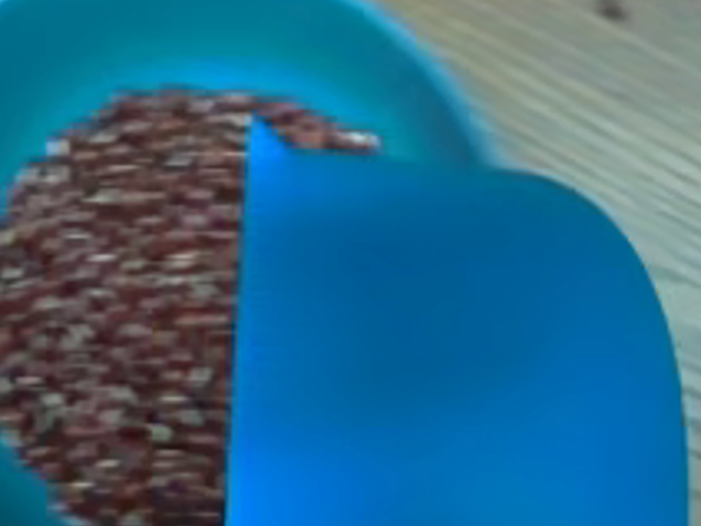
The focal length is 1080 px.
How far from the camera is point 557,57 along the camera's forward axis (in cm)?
34.0

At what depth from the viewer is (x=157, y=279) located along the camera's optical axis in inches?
11.24

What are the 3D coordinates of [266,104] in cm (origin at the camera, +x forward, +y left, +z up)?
(29.3, 2.3, 4.2)

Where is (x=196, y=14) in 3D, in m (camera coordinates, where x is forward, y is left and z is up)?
(0.270, 0.039, 0.060)

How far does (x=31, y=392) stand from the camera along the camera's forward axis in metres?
0.285

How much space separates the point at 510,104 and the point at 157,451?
15.2 centimetres

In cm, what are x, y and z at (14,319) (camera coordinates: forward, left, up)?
(28.7, 9.2, -1.5)

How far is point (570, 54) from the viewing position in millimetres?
340

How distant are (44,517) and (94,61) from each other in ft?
0.400

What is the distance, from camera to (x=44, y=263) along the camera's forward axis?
28.8 cm

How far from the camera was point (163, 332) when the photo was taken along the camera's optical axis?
0.930ft

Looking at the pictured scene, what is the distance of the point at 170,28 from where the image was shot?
0.275 meters

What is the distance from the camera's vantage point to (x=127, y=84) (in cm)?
29.3

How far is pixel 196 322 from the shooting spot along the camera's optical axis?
11.19 inches
